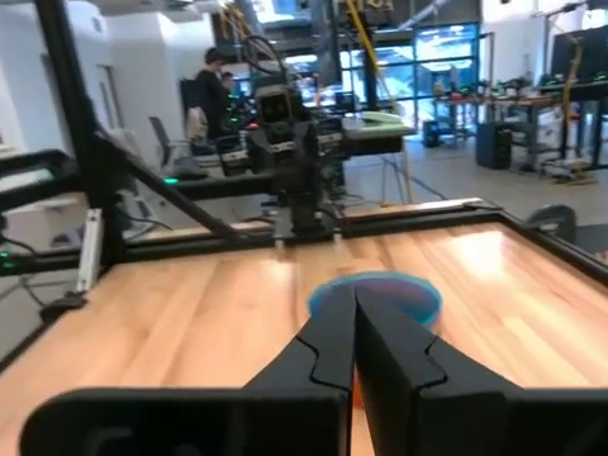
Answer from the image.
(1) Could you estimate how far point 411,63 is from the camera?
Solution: About 4.967 m
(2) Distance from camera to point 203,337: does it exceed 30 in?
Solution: No
